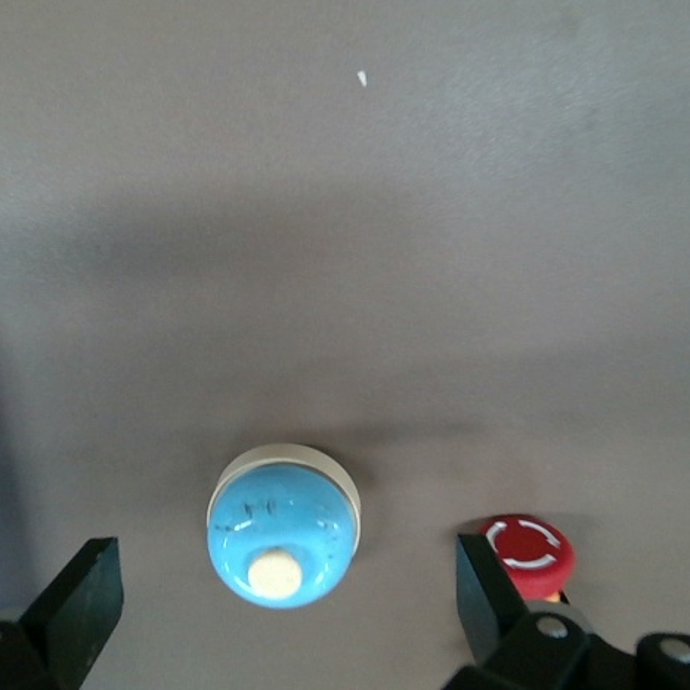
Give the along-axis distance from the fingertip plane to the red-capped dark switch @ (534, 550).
5.5 centimetres

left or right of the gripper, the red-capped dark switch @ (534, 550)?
right

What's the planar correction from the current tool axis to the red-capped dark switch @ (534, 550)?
right 9.3 centimetres and down 3.0 centimetres

